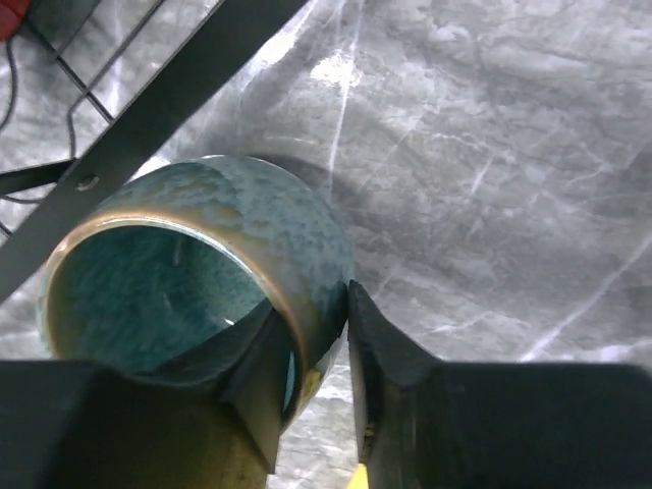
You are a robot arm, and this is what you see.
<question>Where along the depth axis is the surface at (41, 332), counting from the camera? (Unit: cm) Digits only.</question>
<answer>12.9</answer>
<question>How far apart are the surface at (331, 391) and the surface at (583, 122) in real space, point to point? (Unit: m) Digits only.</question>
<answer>0.178</answer>
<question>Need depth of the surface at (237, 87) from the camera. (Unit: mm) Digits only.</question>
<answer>177</answer>
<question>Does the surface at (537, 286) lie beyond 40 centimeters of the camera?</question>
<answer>No</answer>
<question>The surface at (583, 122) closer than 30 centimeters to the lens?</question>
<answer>Yes</answer>
